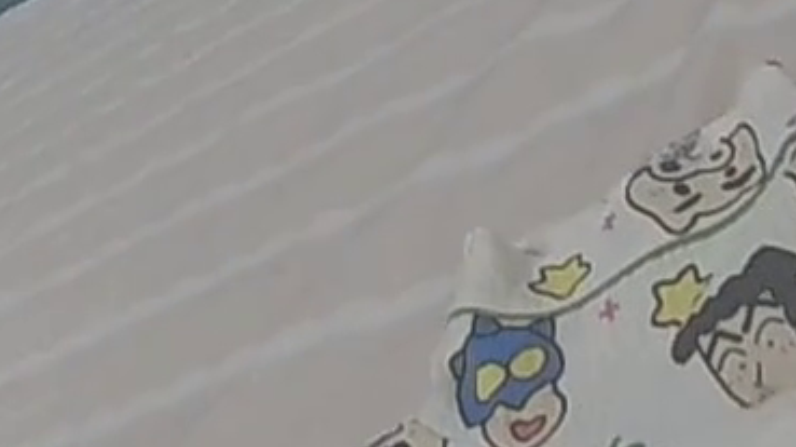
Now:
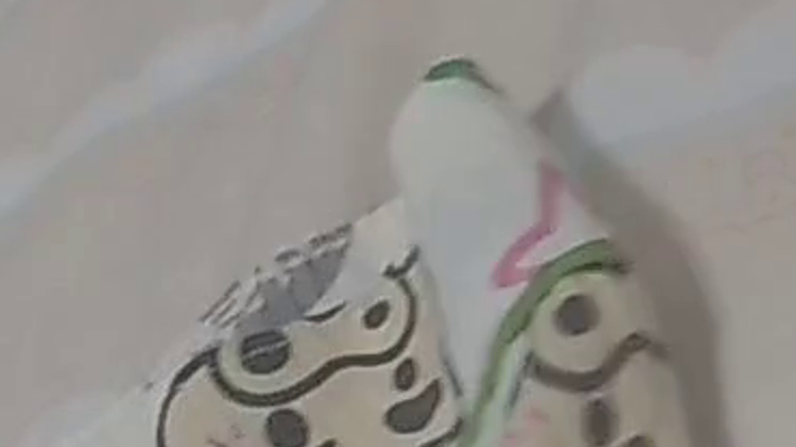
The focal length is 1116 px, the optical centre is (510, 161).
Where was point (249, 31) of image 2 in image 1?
[643, 77]
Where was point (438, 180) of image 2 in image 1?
[744, 113]
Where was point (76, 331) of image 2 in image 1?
[555, 195]
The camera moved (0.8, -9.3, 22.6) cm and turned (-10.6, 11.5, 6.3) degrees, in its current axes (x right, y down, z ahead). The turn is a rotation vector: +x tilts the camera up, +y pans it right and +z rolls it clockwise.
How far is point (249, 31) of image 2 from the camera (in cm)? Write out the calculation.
In image 1: (643, 77)
Lens distortion: small
Corrected for the turn = (643, 77) rotated by (10.6, -11.5, -6.3) degrees = (397, -138)
Parallax in y = -138 - 31 = -169 px
Pixels from centre = -138 - 161 = -299 px
Depth = (focal length * move down - pixels from centre * move ahead) / parallax = (1116 * (-9.3) - (-299) * 22.6) / (-169) = (-10378.8 - (-6757.4)) / (-169) = -3621.4 / (-169) = 21.4 cm
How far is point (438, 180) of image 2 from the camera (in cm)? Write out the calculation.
In image 1: (744, 113)
Lens distortion: small
Corrected for the turn = (744, 113) rotated by (10.6, -11.5, -6.3) degrees = (502, -108)
Parallax in y = -108 - 180 = -288 px
Pixels from centre = -108 - 161 = -269 px
Depth = (focal length * move down - pixels from centre * move ahead) / parallax = (1116 * (-9.3) - (-269) * 22.6) / (-288) = (-10378.8 - (-6079.4)) / (-288) = -4299.4 / (-288) = 14.9 cm
